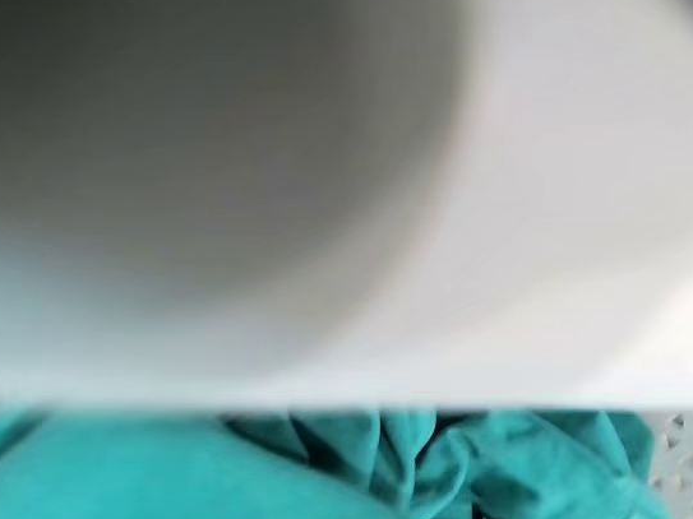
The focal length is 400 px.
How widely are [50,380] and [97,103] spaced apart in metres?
0.056

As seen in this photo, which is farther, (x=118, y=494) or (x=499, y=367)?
(x=499, y=367)

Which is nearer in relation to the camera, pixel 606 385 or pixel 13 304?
pixel 13 304

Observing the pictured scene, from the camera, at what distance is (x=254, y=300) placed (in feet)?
0.291

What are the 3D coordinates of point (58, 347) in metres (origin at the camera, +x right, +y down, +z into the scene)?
(-0.058, 0.018, 0.084)

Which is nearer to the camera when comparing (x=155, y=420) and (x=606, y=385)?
(x=155, y=420)

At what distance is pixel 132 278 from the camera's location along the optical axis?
0.084 metres

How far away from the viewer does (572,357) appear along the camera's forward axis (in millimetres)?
99

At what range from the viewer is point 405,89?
10.4cm

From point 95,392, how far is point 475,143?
3.87 inches

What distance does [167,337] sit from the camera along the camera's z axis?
0.088 meters

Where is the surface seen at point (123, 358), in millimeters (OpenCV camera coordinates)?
(-47, 21, 87)

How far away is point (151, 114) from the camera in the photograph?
7.9cm

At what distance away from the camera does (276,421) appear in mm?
86

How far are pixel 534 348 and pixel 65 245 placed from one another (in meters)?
0.106

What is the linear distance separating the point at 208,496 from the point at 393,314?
0.171 ft

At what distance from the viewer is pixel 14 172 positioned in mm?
77
